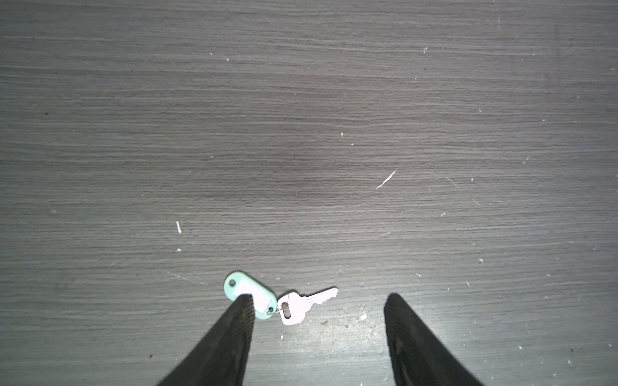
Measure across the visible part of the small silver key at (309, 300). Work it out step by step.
True size ≈ 5.4 cm
Edge pixels: (280, 313), (337, 289)
Size in pixels = √((337 − 280)² + (313 − 289)²) = 62 px
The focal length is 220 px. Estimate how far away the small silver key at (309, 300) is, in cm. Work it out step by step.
Distance = focal length × true size ÷ size in pixels = 220 × 5.4 ÷ 62 = 19.2 cm
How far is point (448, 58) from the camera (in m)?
0.210
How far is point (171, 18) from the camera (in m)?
0.194
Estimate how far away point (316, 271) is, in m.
0.192
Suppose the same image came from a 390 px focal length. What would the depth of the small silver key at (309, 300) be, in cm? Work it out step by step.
Distance = focal length × true size ÷ size in pixels = 390 × 5.4 ÷ 62 = 34.0 cm
